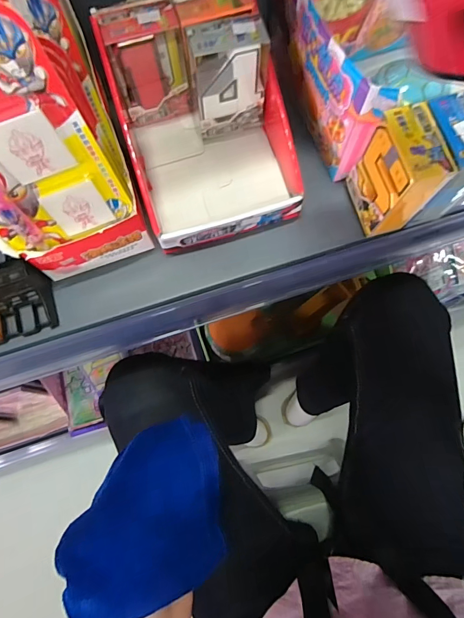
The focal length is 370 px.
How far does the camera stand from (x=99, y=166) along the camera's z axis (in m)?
0.305

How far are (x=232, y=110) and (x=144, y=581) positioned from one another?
0.473 m

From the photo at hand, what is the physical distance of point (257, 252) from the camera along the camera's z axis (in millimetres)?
494

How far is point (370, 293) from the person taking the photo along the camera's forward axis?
1.834ft

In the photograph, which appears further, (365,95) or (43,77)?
(365,95)

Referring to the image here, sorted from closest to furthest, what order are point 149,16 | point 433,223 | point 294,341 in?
point 149,16
point 433,223
point 294,341

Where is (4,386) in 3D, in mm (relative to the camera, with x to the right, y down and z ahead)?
(-415, 142, 675)

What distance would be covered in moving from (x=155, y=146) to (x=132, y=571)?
44.6 centimetres

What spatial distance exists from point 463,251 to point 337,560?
650 millimetres

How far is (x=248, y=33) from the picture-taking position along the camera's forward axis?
35.1 centimetres

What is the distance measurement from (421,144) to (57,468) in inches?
72.53

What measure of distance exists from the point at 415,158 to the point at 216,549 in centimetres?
42.1

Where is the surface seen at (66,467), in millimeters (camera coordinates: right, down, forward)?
(-742, 714, 1655)

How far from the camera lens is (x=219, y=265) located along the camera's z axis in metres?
0.496

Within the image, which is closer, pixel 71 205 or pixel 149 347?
pixel 71 205

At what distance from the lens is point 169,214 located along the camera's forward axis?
1.394 feet

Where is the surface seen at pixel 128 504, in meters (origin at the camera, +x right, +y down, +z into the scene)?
(-0.107, 0.202, 0.378)

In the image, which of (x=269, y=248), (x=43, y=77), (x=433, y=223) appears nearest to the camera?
(x=43, y=77)

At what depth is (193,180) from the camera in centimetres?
43.8

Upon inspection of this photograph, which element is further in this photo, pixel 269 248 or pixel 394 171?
pixel 269 248

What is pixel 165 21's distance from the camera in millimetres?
361

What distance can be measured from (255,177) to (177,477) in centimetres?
35.3

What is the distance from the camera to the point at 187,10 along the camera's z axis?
1.175 feet
